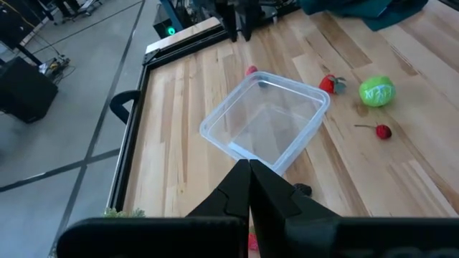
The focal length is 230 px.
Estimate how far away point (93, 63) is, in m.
3.320
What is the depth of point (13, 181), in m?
2.229
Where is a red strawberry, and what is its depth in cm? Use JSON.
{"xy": [330, 84], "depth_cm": 42.1}
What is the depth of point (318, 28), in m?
0.565
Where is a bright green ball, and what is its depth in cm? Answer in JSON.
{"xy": [376, 90], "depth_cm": 35.7}
